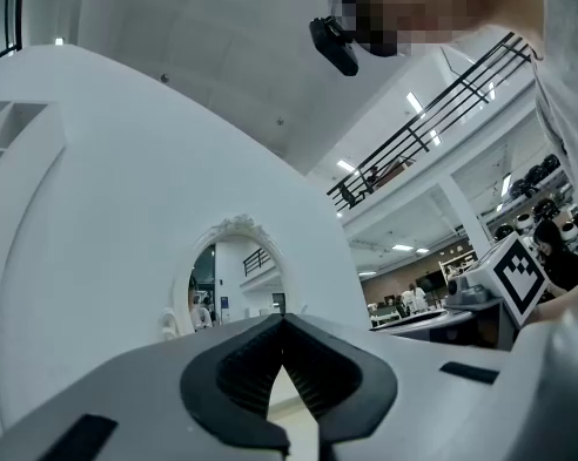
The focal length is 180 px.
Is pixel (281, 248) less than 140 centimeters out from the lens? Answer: Yep.
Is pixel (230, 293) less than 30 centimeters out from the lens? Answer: Nope.
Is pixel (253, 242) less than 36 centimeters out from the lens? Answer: Nope.
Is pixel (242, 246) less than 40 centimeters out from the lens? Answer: Nope.
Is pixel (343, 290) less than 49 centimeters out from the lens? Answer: Nope.
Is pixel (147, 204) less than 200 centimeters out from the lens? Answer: Yep.
